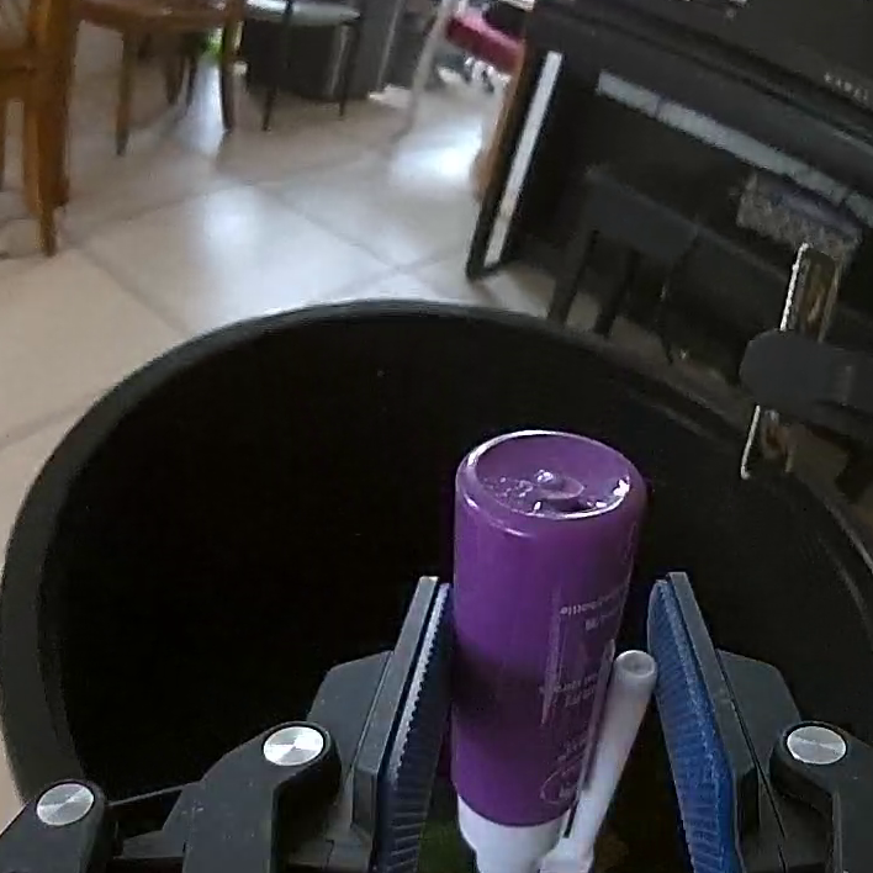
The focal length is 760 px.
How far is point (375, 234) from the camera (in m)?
2.149
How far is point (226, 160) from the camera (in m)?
2.310
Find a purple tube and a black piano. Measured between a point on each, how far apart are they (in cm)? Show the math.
Purple tube: pixel (548, 507), depth ≈ 10.1 cm
Black piano: pixel (815, 83), depth ≈ 144.8 cm
Difference in the image plane ≈ 95.3 cm
Depth difference = 144.8 - 10.1 = 134.7 cm
Distance = sqrt(difference in the image plane^2 + depth difference^2) = sqrt(95.3^2 + 134.7^2) = 165.0 cm
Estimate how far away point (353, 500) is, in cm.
31.1
